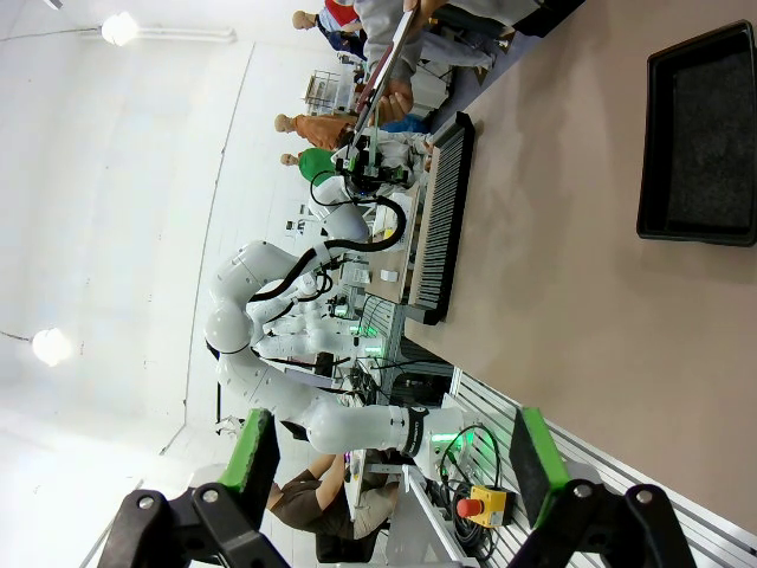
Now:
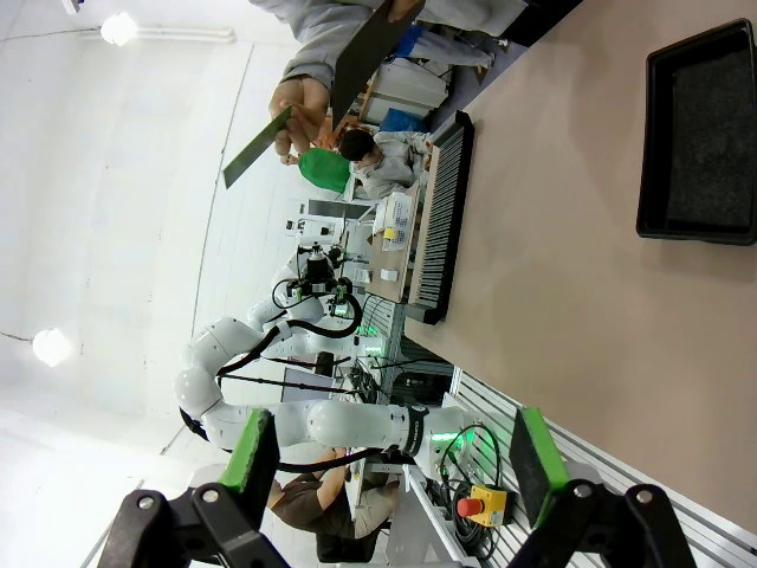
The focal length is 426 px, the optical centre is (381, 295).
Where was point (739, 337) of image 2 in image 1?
[739, 338]
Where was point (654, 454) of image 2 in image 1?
[654, 455]
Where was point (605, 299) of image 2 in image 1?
[605, 300]
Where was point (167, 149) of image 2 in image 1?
[167, 149]
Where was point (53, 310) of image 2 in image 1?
[53, 310]
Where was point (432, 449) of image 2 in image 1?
[431, 449]
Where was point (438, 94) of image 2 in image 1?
[438, 94]
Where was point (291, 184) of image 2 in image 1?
[291, 184]
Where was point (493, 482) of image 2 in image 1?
[493, 482]
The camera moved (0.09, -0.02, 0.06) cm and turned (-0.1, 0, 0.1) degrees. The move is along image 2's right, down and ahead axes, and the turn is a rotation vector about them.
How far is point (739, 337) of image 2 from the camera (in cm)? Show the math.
Match in image 1: (739, 338)
Lens distortion: too large to triangulate
Estimated depth ≈ 23.9 cm
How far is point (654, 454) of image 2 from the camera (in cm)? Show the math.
Match in image 1: (654, 455)
Lens distortion: too large to triangulate
Estimated depth ≈ 30.4 cm
